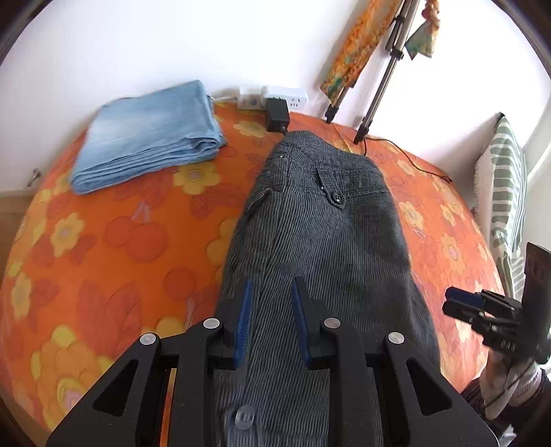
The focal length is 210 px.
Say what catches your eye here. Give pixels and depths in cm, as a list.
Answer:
- orange flowered bedspread (114,240): 19.4 cm
- power strip (294,98): 36.6 cm

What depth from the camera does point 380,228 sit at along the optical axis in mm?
247

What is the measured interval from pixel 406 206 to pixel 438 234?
99mm

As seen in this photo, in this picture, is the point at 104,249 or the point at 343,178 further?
the point at 343,178

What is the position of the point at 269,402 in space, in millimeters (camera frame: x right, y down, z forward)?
(-1, 134, 122)

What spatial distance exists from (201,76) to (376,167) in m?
0.400

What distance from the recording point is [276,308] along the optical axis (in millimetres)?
168

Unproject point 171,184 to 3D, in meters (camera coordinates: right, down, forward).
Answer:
(-0.132, -0.058, 0.254)

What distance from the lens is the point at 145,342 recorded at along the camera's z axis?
0.062 meters

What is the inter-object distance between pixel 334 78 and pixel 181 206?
0.412 m

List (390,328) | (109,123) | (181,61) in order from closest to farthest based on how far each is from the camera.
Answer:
1. (390,328)
2. (109,123)
3. (181,61)

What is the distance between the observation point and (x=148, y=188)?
0.243 meters

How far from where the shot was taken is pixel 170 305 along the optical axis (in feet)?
0.572

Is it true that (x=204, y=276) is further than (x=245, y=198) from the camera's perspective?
No

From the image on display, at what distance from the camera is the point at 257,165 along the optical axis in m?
0.309

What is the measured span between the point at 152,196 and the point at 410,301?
33.3 centimetres

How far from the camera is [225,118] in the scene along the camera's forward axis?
37.6 centimetres

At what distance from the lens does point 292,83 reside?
39.6cm
